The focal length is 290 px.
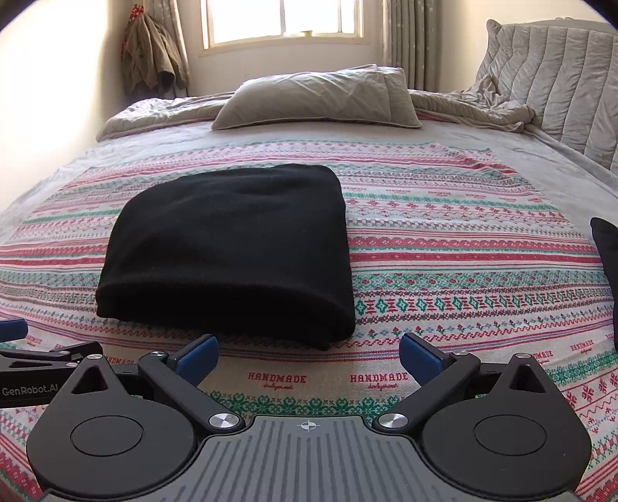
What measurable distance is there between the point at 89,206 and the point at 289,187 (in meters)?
0.416

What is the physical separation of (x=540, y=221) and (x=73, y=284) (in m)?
0.660

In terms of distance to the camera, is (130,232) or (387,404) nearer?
(387,404)

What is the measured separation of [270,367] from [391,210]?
25.9 cm

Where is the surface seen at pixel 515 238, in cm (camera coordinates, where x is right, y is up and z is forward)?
(26.8, 3.8, 30.8)

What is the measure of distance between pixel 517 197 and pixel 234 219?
46.8 centimetres

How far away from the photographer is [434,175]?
18.06 inches

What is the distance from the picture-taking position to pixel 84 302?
0.783 feet

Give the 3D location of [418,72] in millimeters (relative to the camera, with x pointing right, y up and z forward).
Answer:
(865, 1572, 1830)

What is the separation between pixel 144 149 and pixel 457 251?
0.844 meters

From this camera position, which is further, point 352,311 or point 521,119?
point 521,119

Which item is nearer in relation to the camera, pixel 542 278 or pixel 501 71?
pixel 542 278

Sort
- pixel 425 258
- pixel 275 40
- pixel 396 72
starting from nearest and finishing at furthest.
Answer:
pixel 425 258
pixel 396 72
pixel 275 40

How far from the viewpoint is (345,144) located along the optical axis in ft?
1.947

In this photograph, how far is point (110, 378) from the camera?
0.212ft

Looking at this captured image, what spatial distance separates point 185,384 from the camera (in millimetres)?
72

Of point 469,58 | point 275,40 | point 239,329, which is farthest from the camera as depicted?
point 275,40

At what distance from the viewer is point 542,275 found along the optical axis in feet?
0.825

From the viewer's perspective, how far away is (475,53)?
4.157ft

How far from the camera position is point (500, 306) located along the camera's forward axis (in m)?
0.226

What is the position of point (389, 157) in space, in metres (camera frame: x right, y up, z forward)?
(0.155, 0.217, 0.528)

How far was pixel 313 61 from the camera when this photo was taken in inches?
75.26

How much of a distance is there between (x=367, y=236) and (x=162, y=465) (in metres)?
0.295
